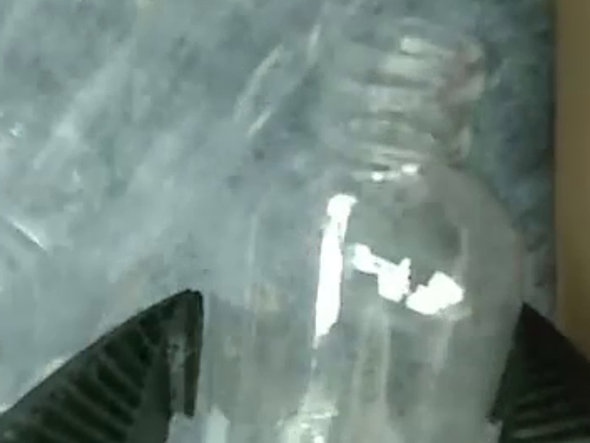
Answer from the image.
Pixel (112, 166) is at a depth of 120 mm.
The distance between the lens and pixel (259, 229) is 123 mm.
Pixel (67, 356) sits 139 mm from the camera.
